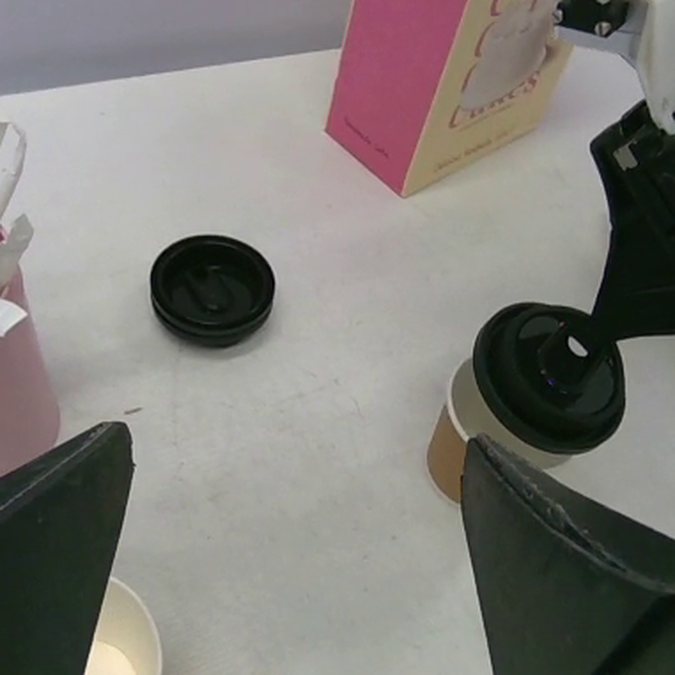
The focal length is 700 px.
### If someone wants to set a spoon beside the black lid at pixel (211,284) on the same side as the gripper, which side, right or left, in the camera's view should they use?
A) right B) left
A

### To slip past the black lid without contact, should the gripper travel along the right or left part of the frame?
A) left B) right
B

